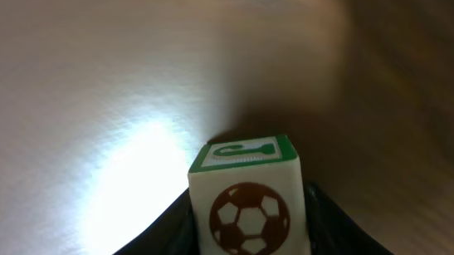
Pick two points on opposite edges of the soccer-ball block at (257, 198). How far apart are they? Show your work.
Real size ≈ 2.9 cm
Endpoints: (192, 206), (302, 193)
Apparent size = √((302 - 192)² + (206 - 193)²) = 111 px
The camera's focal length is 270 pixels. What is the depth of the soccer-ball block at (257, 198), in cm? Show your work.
Distance from the camera = focal length · real size / apparent size = 270 · 2.9 / 111 = 7.1 cm
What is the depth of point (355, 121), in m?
0.099
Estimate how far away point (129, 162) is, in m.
0.101
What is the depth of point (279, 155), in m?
0.076
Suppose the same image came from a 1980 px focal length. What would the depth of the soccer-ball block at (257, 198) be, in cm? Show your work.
Distance from the camera = focal length · real size / apparent size = 1980 · 2.9 / 111 = 51.7 cm
